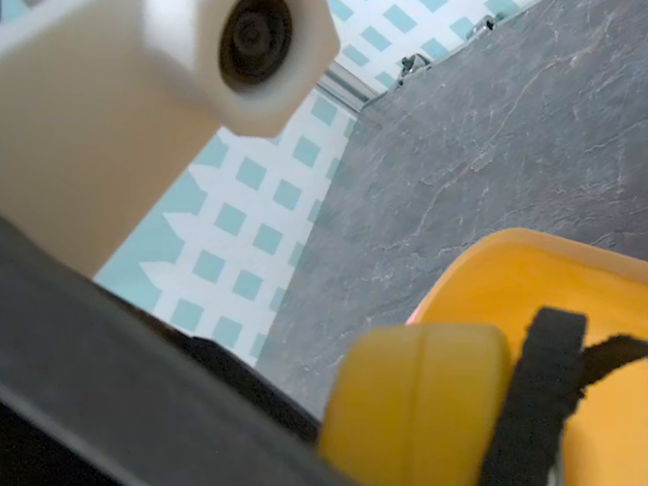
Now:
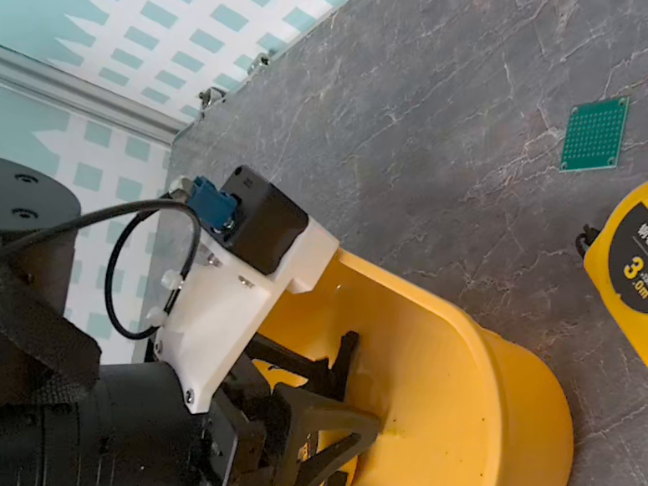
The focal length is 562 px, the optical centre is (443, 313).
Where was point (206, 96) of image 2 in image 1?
[408, 62]
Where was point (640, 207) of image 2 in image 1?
out of view
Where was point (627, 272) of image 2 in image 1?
out of view
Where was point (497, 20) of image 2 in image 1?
out of view
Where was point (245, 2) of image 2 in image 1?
out of view
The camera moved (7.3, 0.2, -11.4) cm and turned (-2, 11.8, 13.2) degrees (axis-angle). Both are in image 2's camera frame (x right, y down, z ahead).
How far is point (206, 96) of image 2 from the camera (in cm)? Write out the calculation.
Same point in image 1: (408, 62)
Lens distortion: small, but non-square pixels can throw off triangulation
Depth by eye ~ 70.7 cm
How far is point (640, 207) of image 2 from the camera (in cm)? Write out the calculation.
Same point in image 1: out of view, so can't triangulate
Depth by eye ~ 20.4 cm
